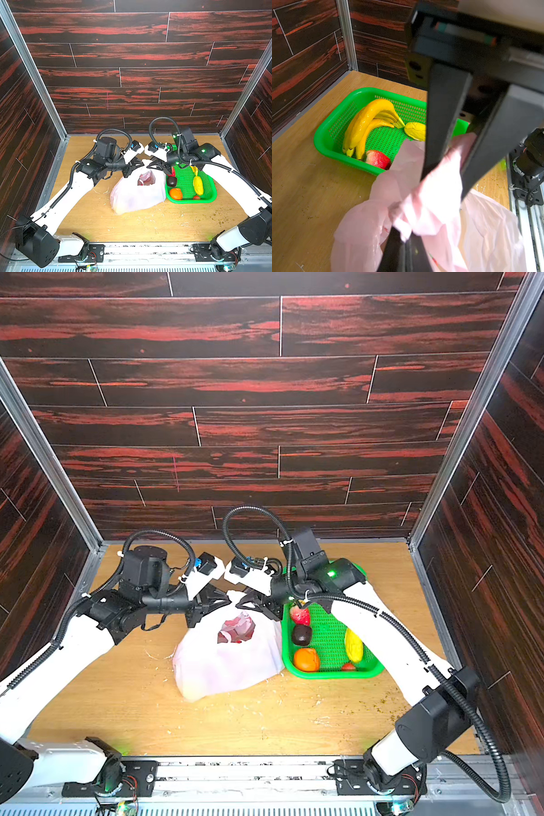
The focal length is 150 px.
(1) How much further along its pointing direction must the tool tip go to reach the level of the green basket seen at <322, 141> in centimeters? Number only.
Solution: 26.8
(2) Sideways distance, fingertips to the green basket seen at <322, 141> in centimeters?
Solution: left by 19.3
